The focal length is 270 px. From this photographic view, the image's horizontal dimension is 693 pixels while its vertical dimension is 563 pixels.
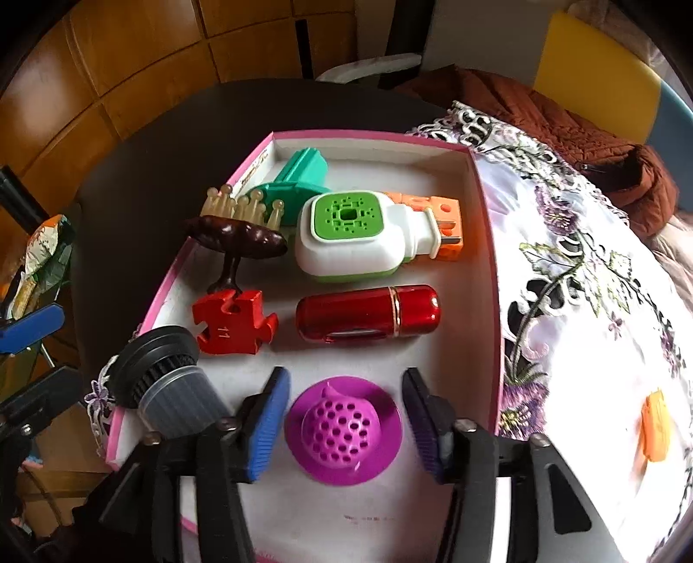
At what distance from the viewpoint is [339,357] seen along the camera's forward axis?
14.2cm

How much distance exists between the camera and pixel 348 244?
126 mm

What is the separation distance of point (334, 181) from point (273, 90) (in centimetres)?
37.6

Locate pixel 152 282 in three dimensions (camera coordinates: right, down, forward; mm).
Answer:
(-162, -17, 182)

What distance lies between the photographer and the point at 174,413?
9.2 centimetres

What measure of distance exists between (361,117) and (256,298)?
288 mm

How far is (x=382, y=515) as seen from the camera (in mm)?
101

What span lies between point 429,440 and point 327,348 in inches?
3.21

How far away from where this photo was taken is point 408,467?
11.2cm

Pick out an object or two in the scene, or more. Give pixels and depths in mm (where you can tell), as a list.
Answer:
- purple perforated strainer (342, 427): 93 mm
- red tube (368, 314): 127 mm
- pink-rimmed box (487, 243): 140 mm
- orange block (446, 217): 155 mm
- white floral cloth (585, 303)
- dark massager (236, 238): 125 mm

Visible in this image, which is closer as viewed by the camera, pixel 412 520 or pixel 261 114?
pixel 412 520

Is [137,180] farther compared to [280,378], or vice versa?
[137,180]

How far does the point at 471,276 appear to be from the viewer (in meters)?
0.155

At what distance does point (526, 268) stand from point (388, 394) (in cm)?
14.3

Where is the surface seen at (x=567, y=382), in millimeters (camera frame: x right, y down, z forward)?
(147, 52, 124)

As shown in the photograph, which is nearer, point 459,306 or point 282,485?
point 282,485

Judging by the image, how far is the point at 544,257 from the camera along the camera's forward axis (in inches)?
6.78

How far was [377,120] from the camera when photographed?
0.276m
